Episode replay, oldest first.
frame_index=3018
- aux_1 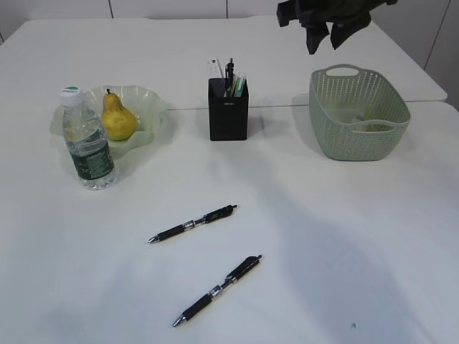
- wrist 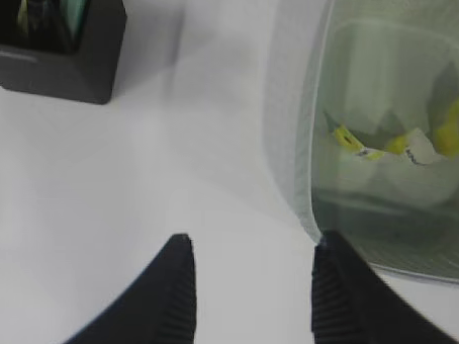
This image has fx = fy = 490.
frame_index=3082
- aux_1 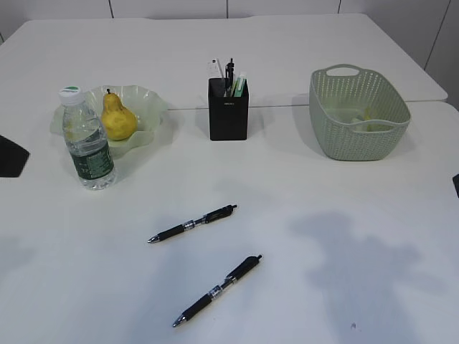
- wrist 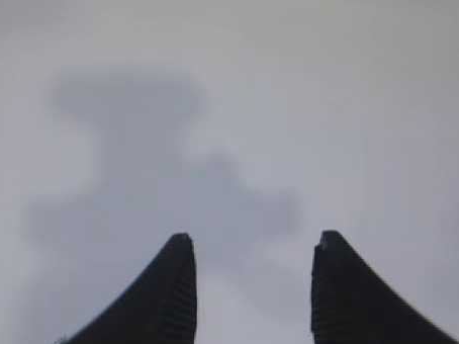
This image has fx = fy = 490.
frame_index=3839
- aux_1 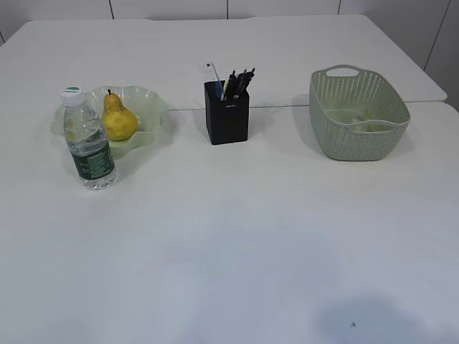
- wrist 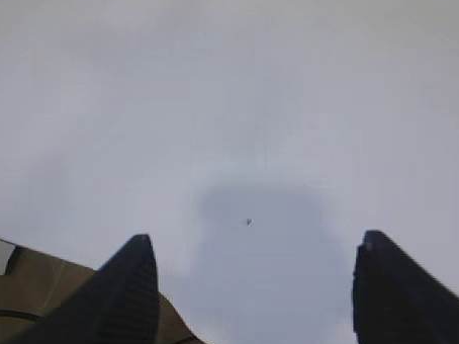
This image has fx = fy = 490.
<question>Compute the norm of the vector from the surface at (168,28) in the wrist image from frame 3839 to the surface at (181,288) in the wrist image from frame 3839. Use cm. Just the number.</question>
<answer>26.2</answer>
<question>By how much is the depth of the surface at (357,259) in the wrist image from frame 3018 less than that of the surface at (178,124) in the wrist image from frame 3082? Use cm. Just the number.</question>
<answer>23.6</answer>
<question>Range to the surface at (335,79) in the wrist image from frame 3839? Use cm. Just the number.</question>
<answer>44.8</answer>
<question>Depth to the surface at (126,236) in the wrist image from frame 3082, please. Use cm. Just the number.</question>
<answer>31.4</answer>
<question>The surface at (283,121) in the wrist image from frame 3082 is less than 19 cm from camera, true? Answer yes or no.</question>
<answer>No.</answer>
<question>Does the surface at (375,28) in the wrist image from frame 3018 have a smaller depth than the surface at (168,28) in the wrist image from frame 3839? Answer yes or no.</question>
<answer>Yes.</answer>
